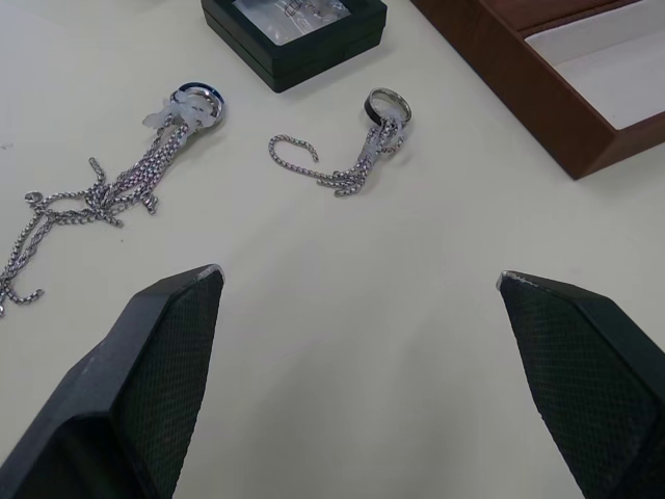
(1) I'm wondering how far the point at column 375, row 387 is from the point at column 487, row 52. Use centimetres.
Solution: 17 cm
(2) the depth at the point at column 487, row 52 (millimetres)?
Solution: 194 mm
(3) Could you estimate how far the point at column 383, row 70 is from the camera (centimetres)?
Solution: 20 cm
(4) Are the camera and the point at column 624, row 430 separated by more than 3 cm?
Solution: Yes
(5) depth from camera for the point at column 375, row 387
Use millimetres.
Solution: 125 mm
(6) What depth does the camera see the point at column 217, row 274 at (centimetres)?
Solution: 10 cm
